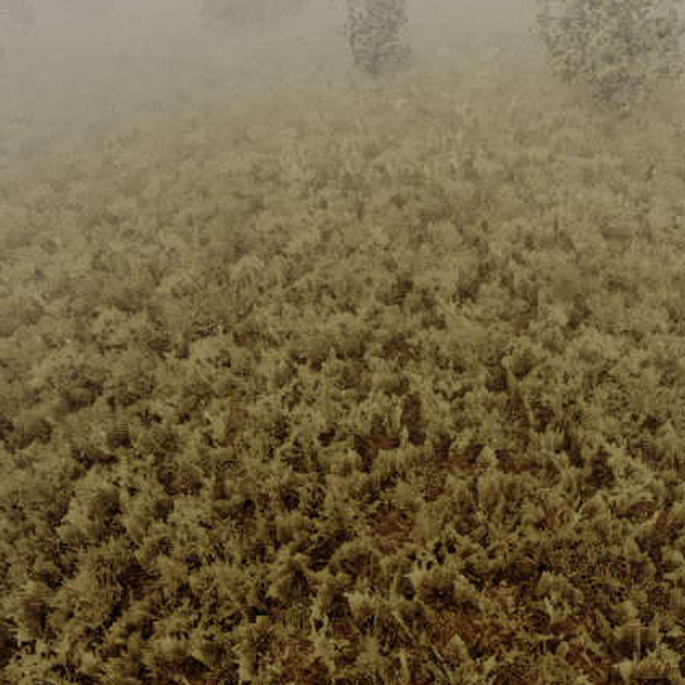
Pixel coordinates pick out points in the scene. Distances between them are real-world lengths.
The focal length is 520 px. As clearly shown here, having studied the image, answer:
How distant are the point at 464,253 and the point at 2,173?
12225mm

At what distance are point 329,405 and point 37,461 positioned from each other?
3491 mm

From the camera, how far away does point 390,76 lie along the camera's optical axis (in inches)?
512

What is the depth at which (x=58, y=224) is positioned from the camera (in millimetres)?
10166

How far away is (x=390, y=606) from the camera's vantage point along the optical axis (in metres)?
4.26

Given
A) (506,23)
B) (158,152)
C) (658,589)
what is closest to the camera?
(658,589)

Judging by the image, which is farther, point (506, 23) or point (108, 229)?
point (506, 23)

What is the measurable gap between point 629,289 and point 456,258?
2178 millimetres

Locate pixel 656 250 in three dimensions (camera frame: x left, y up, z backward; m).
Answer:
(-4.16, 1.24, -6.58)

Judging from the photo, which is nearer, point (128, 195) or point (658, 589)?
point (658, 589)

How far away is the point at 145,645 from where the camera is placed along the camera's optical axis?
14.9 feet

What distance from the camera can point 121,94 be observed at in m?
16.9

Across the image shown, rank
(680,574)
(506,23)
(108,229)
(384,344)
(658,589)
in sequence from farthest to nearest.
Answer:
(506,23) → (108,229) → (384,344) → (658,589) → (680,574)

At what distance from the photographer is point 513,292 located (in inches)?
271

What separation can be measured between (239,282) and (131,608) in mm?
4597

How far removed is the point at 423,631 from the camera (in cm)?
433

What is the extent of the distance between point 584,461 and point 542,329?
1594mm

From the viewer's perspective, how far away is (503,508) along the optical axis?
15.4 feet

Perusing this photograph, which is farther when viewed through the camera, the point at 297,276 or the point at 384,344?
the point at 297,276

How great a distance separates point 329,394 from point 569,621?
2949mm

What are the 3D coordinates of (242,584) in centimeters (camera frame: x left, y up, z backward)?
(83, -198, -464)

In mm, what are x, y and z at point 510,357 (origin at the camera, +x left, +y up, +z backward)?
(-1865, -130, -5716)

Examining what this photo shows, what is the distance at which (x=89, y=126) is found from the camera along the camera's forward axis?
50.2 ft
